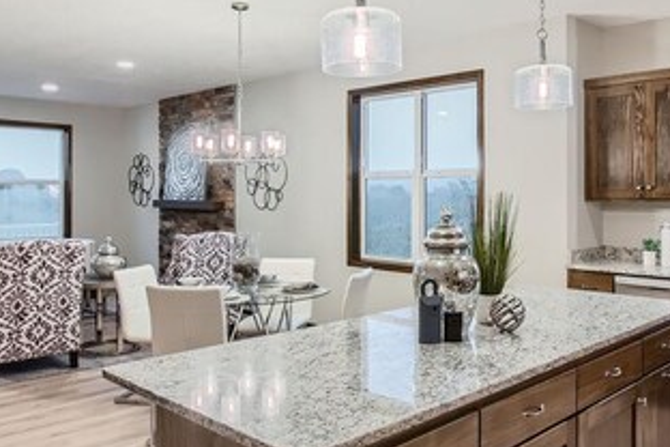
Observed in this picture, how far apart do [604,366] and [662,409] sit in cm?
66

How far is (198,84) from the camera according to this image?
25.4 ft

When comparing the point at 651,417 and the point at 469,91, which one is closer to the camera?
the point at 651,417

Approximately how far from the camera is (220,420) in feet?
5.15

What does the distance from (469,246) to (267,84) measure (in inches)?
199

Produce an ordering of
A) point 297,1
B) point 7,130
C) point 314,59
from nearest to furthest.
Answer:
point 297,1 < point 314,59 < point 7,130

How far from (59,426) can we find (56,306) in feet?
4.74

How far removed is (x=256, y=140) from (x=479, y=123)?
1761mm

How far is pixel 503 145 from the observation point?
4.92 meters

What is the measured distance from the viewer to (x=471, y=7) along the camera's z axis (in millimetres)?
4367

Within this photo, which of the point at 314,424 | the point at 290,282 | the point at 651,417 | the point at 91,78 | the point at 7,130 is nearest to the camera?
the point at 314,424

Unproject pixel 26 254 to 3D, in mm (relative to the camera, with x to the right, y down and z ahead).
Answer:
(-2344, 227, 5179)

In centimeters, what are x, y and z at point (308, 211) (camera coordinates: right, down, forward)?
(-26, -13, 671)

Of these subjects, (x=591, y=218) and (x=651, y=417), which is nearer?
(x=651, y=417)

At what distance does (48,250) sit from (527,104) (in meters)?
3.94

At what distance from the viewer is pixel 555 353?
2.10m

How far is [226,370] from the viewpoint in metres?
2.02

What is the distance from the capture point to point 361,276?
4.63 meters

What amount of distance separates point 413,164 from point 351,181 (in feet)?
2.30

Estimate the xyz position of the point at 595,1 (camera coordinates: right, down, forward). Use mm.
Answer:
(1723, -1468, 4170)

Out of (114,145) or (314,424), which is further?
(114,145)

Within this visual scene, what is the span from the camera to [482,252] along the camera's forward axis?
2.53 metres

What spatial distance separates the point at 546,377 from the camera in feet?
6.73
